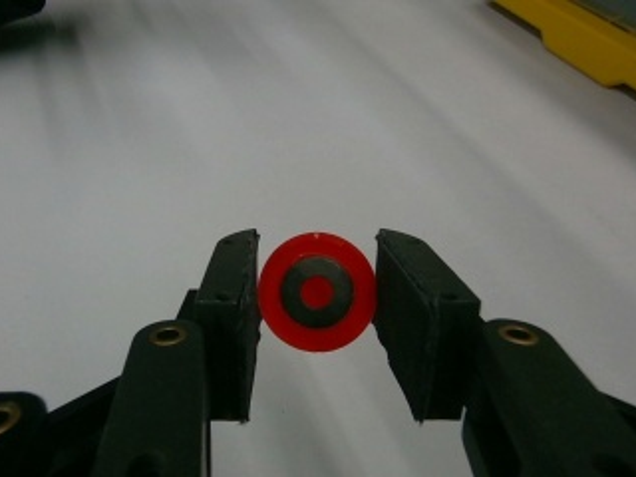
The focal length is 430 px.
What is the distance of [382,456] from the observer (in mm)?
144

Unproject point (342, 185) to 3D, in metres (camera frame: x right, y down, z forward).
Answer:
(0.012, -0.026, 0.217)

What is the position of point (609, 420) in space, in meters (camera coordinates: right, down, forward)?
(0.035, 0.022, 0.054)

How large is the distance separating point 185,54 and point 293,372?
22.8 centimetres

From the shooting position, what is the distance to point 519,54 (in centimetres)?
29.7

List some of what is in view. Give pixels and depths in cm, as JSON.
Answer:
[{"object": "red disc", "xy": [317, 293], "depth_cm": 9.0}]

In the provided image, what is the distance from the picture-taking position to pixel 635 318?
18.1cm

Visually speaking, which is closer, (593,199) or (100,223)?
(100,223)

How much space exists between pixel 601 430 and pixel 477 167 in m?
0.192

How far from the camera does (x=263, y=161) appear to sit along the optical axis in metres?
0.225

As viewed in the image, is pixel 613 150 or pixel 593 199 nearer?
pixel 593 199

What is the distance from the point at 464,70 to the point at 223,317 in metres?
0.266

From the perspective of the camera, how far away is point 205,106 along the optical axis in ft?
0.824

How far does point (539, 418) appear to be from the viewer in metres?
0.054

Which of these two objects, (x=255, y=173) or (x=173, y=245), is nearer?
(x=173, y=245)

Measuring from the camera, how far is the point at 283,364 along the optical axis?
161 millimetres

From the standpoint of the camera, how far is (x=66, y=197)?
0.669 ft

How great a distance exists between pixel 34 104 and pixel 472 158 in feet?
0.836
